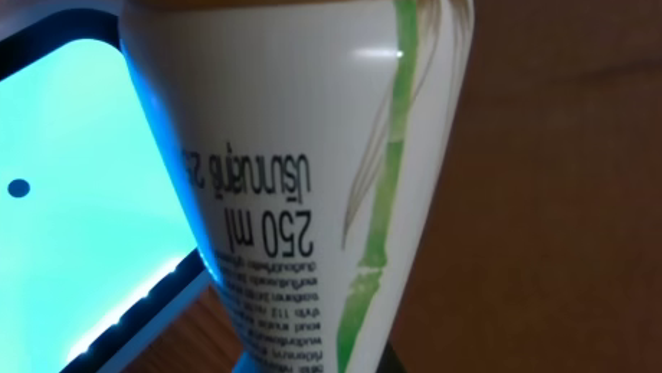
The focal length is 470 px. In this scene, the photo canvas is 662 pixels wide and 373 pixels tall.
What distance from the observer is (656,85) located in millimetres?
140

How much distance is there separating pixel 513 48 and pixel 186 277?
0.398 ft

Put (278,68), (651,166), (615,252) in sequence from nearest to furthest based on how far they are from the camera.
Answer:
(278,68), (651,166), (615,252)

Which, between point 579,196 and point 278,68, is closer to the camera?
point 278,68

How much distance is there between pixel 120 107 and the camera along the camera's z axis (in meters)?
0.114

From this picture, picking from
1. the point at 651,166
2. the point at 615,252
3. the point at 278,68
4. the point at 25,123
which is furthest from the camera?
the point at 615,252

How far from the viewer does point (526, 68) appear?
0.496 ft

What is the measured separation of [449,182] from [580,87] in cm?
6.1

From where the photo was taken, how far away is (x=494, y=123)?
168 millimetres

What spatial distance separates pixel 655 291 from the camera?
188 millimetres

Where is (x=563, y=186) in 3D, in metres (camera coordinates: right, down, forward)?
(0.086, 0.000, 0.174)

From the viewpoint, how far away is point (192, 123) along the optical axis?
5.8cm

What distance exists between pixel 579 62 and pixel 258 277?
0.425ft

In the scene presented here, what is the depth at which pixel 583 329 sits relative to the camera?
21.6 centimetres

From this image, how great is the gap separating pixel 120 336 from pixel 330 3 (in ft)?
0.334

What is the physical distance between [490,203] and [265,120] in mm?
155

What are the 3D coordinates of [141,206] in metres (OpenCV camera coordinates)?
(-0.049, 0.005, 0.119)

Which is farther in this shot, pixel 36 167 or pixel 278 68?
pixel 36 167

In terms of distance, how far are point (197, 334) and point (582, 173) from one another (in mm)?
186

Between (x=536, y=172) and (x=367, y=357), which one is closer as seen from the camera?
(x=367, y=357)

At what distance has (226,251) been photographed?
0.062 metres

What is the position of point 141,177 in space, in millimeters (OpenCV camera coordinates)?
(-49, -2, 119)

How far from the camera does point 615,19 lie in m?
0.133
